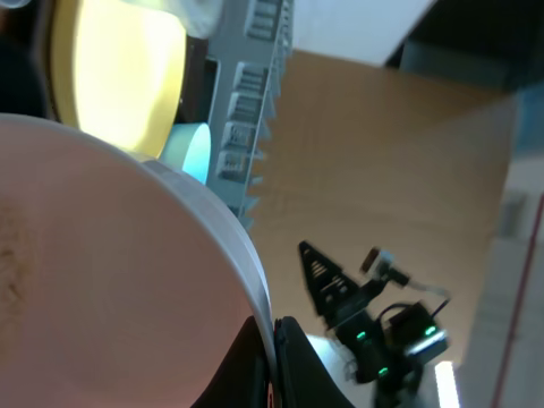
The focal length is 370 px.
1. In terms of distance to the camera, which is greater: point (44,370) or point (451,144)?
Of point (44,370) and point (451,144), the one sitting further away is point (451,144).
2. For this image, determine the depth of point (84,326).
Point (84,326) lies at roughly 13.3 centimeters from the camera.
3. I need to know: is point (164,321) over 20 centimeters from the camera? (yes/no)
no
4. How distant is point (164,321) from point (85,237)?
A straight line from point (85,237) to point (164,321) would be 4.0 centimeters long.
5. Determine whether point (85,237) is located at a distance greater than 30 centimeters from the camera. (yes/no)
no
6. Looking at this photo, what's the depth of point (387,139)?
The camera is separated from point (387,139) by 104.8 centimeters.
